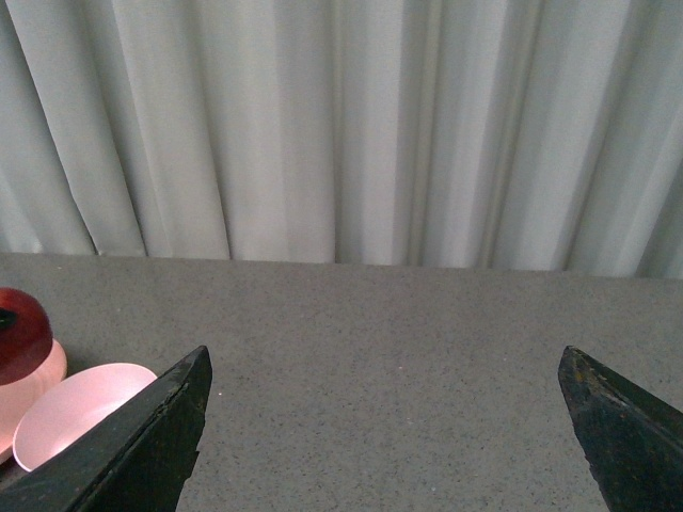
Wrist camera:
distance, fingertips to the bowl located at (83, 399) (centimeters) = 43.3
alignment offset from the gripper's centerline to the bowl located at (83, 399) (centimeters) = left: 26.7, down: 26.1
